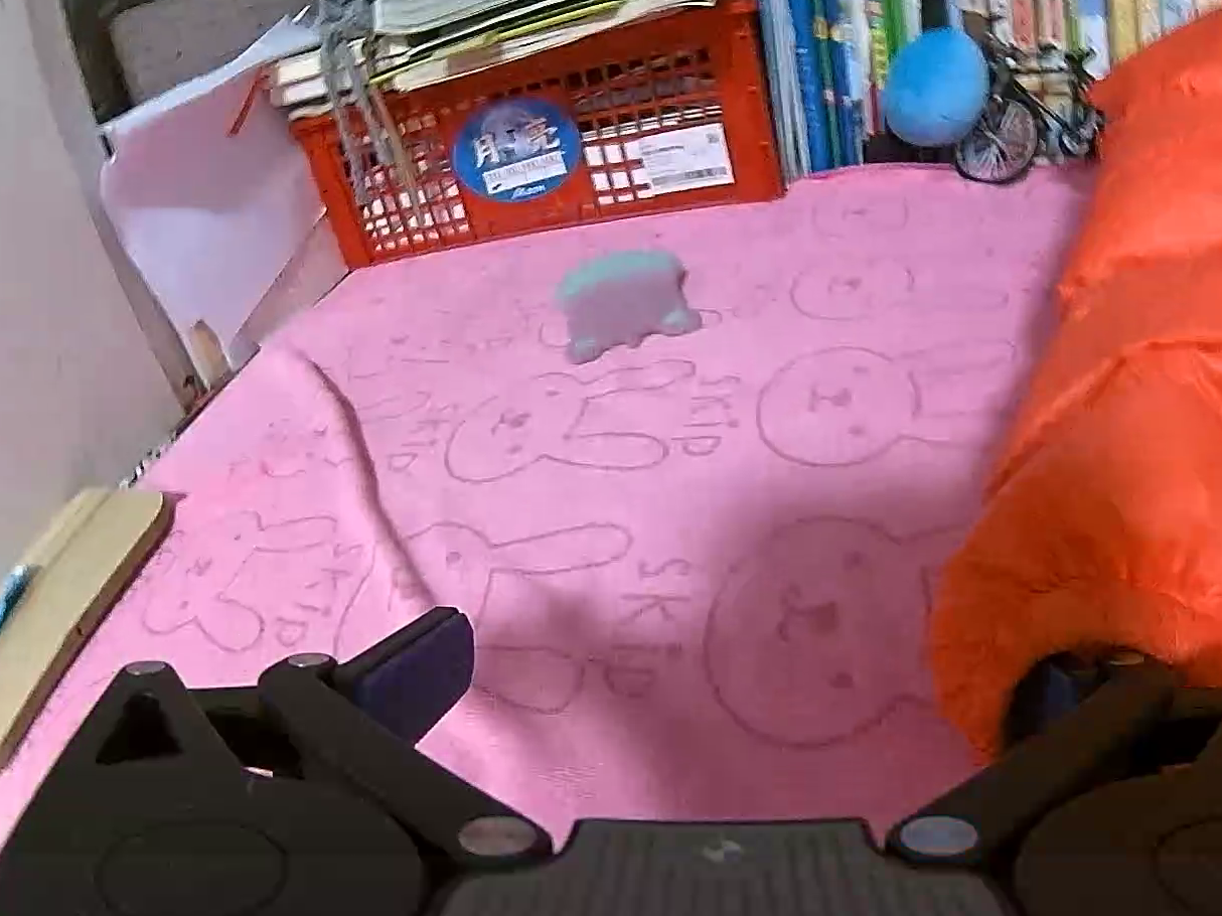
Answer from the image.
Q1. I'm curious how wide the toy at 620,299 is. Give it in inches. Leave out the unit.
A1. 2.2

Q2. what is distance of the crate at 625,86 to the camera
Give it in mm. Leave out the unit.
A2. 446

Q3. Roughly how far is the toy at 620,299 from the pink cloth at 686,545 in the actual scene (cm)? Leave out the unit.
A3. 16.2

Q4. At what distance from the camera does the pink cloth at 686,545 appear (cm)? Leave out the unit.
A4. 21.9

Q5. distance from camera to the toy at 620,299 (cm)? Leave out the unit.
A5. 34.5

